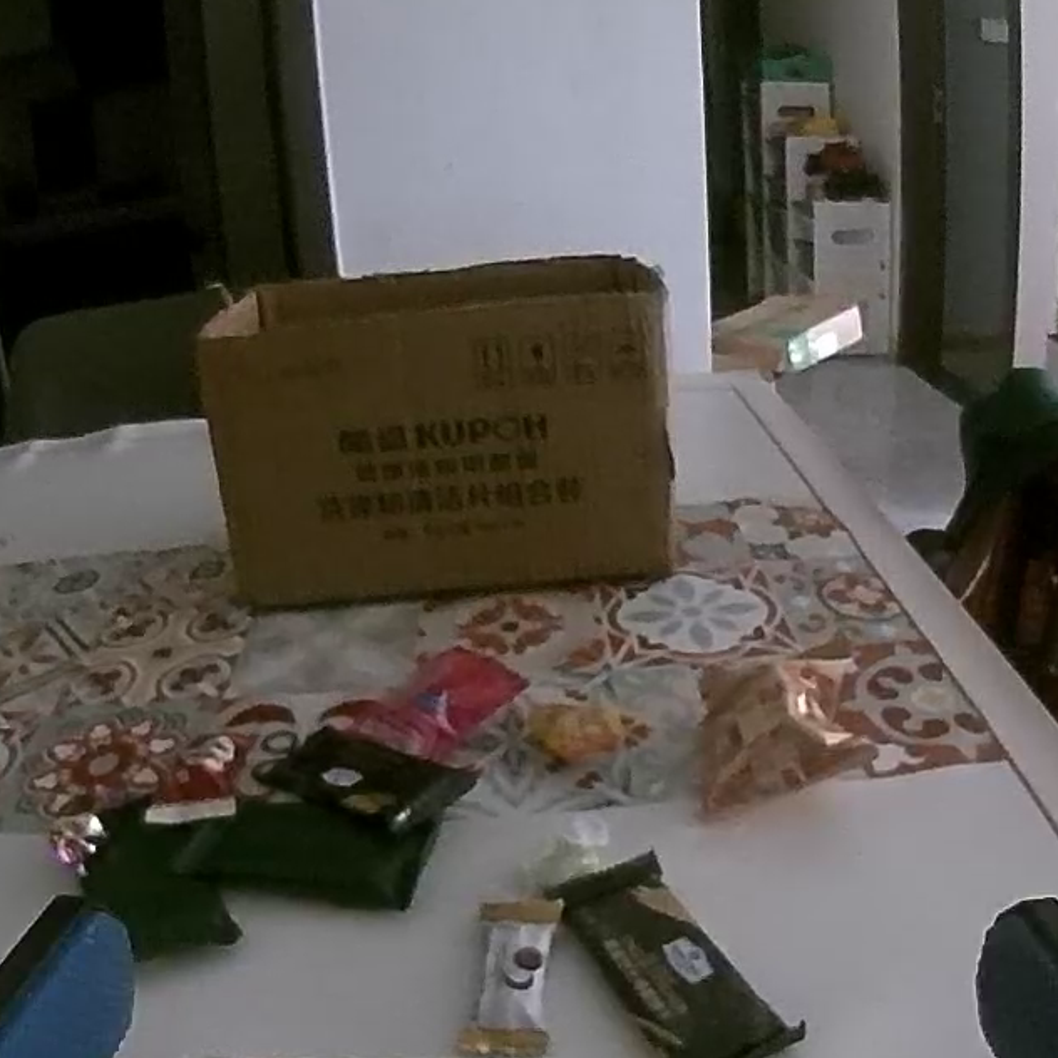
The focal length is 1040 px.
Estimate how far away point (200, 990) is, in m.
0.305
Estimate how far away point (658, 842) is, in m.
0.364
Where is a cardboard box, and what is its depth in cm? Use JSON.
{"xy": [461, 431], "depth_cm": 49.7}
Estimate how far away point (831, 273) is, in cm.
354.8
